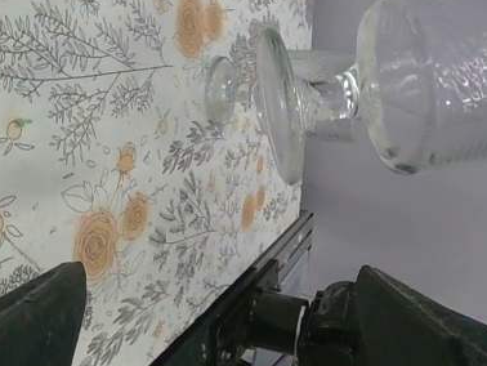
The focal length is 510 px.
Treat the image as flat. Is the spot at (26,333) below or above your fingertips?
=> Below.
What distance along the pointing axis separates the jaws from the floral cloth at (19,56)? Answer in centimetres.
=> ~10.6 cm.
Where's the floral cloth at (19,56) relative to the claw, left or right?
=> Left.
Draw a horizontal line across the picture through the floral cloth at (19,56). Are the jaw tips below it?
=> Yes.
